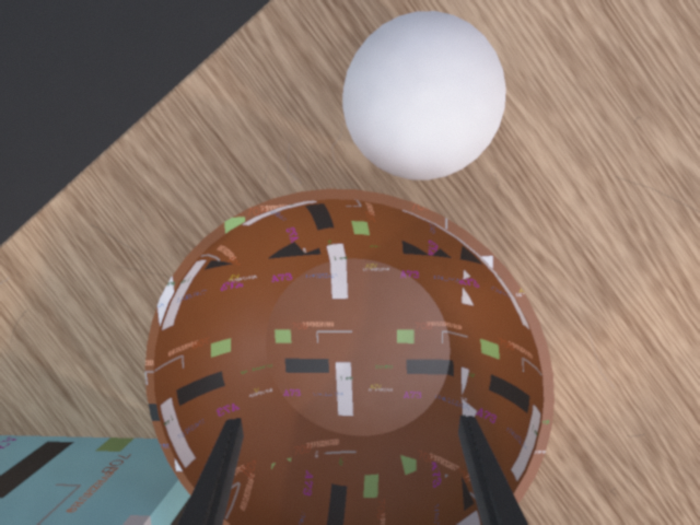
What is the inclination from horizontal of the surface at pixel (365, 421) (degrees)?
0
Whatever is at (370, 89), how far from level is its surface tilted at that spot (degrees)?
37
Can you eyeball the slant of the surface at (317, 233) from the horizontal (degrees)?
50
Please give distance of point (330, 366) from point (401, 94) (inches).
6
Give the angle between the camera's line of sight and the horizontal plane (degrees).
77
